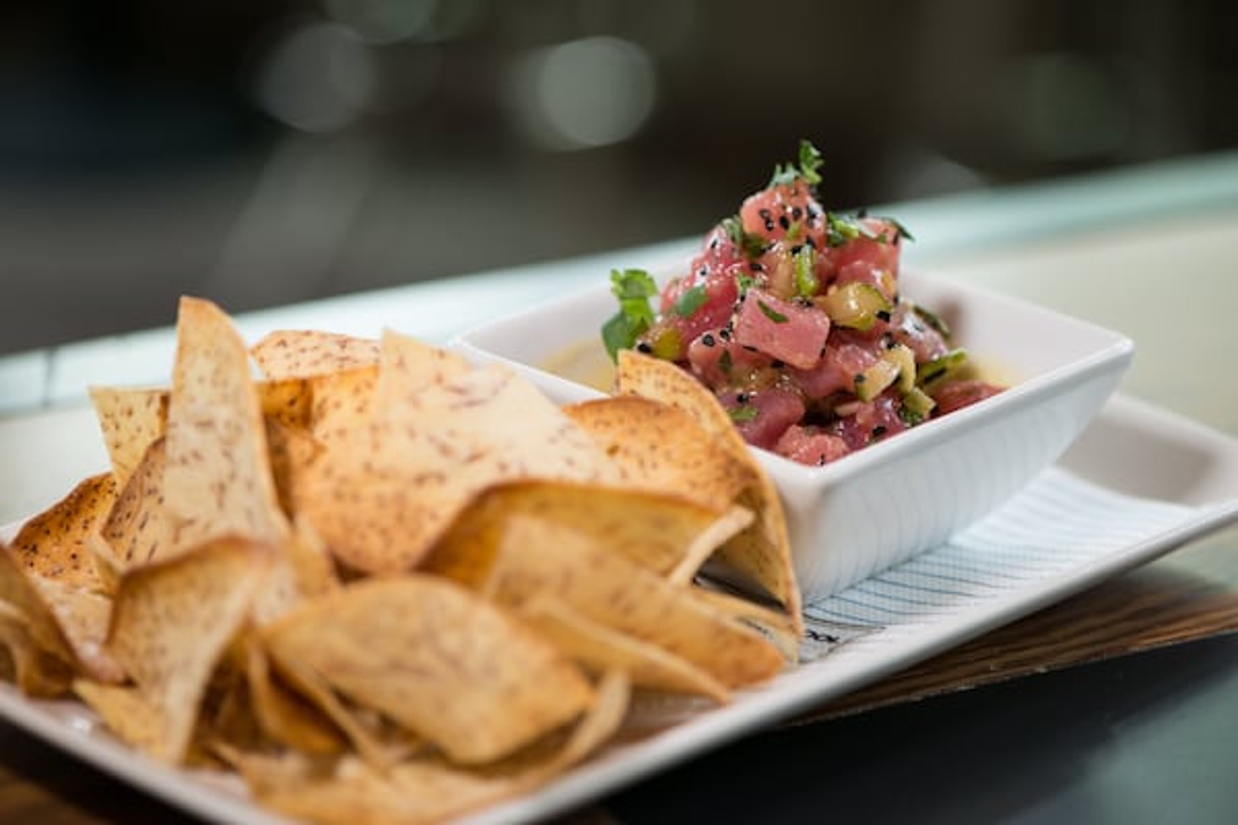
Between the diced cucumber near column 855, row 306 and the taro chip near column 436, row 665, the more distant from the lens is the diced cucumber.
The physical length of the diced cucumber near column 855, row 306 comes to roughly 1.7 cm.
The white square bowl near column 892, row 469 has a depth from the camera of 54.8 cm.
